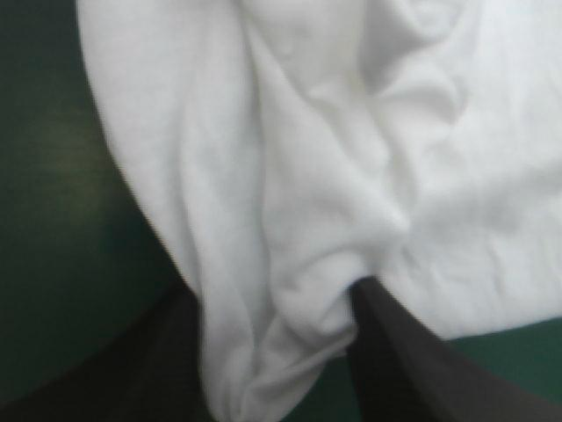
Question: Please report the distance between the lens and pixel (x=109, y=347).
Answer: 80 millimeters or so.

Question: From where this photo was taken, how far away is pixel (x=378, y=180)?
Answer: Its depth is about 103 millimeters.

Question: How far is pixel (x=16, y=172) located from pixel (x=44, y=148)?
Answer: The distance is about 9 millimeters.

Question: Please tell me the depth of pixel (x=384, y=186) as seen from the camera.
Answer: Its depth is about 103 millimeters.

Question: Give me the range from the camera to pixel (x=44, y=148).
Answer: 101 millimeters from the camera.

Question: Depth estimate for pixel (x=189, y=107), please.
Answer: Around 97 millimeters.

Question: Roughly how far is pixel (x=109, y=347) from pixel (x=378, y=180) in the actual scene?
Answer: Best guess: 67 millimeters.

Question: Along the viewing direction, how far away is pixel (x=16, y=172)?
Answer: Looks like 103 millimeters.

